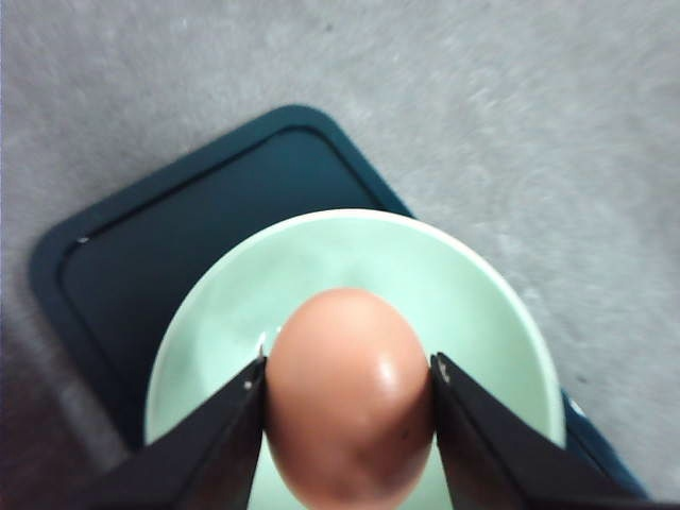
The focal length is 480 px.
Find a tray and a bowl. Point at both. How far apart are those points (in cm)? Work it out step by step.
Tray: pixel (192, 235), depth ≈ 23.4 cm
Bowl: pixel (468, 299), depth ≈ 19.4 cm
Offset across the image ≈ 12.7 cm
Depth offset = 23.4 - 19.4 = 4.0 cm
Total distance = sqrt(offset across the image^2 + depth offset^2) = sqrt(12.7^2 + 4.0^2) = 13.3 cm
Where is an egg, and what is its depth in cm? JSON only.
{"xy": [350, 396], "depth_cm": 10.3}
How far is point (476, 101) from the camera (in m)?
0.294
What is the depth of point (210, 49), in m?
0.278
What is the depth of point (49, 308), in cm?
21.0
